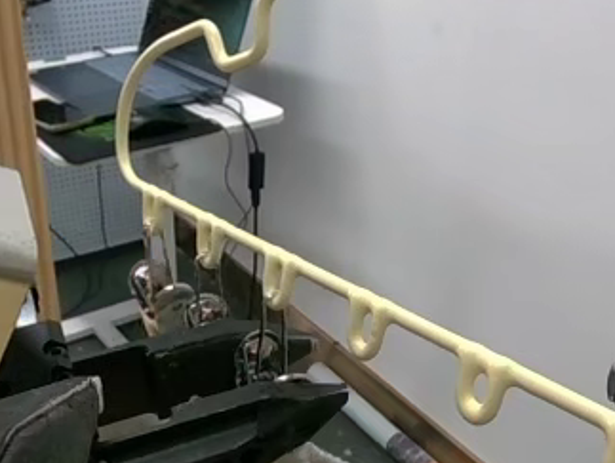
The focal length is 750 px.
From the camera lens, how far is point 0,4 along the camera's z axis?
442mm

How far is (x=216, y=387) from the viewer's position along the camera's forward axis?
206 millimetres

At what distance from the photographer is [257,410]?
18.8cm

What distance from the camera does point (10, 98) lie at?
1.526ft

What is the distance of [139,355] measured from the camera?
20.1 cm
